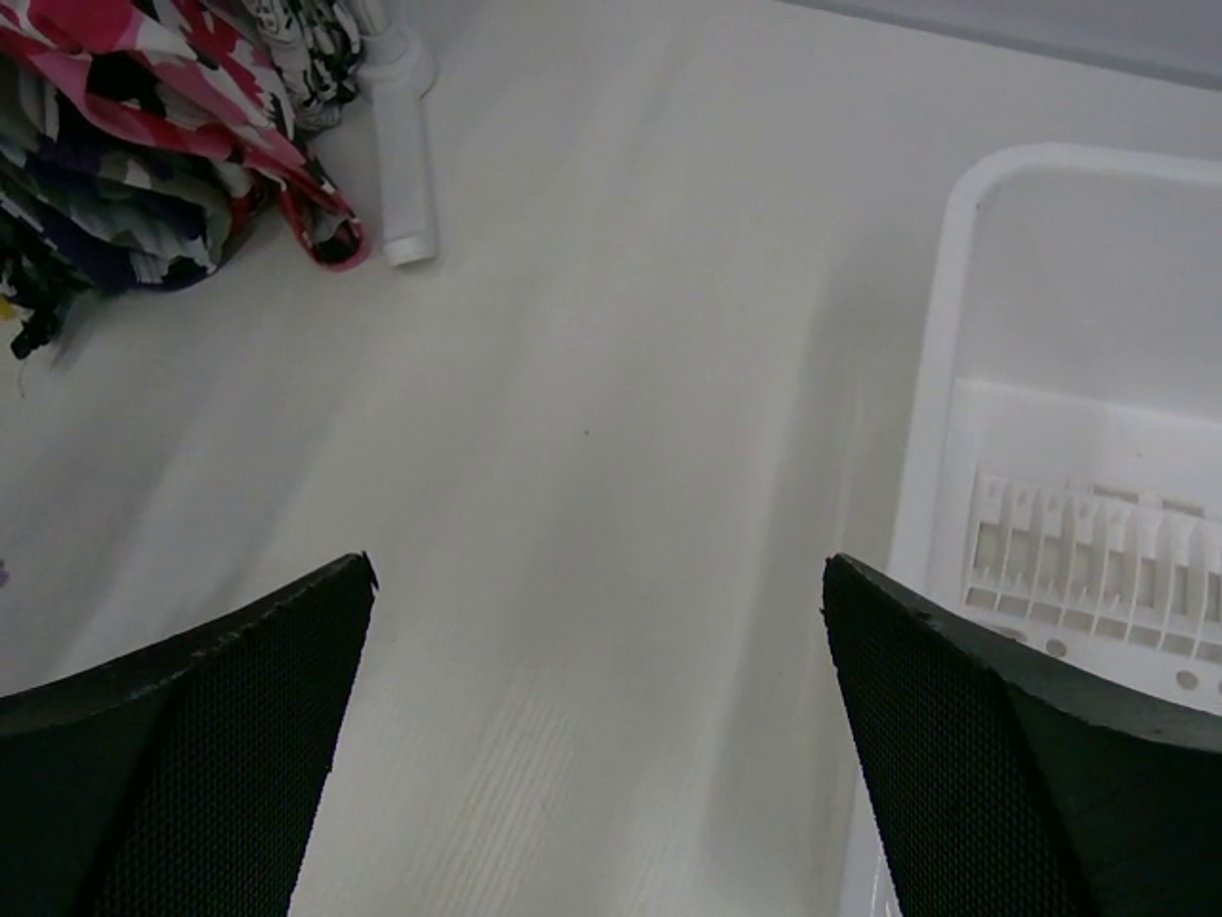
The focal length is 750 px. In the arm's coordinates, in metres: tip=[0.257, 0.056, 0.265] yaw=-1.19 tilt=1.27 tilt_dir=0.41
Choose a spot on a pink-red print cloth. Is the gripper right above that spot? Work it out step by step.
Pink-red print cloth: at (174, 115)
Spot straight below the gripper: (642, 696)
Error right in the picture: about -0.227 m
Error up in the picture: about 0.269 m
Picture right, in the arm's axes = (cos(yaw), sin(yaw)) = (cos(-1.19), sin(-1.19)) = (0.372, -0.928)
Picture up, in the arm's axes = (-sin(yaw), cos(yaw)) = (0.928, 0.372)
Move = error right * picture right + error up * picture up = -0.227 * (0.372, -0.928) + 0.269 * (0.928, 0.372) = (0.165, 0.311) m
Goal = tip + move = (0.257, 0.056) + (0.165, 0.311) = (0.422, 0.367) m
Distance to move = sqrt(0.165^2 + 0.311^2) = 0.352 m
Lined up (within 0.02 m)? 0.352 >= 0.02, so no
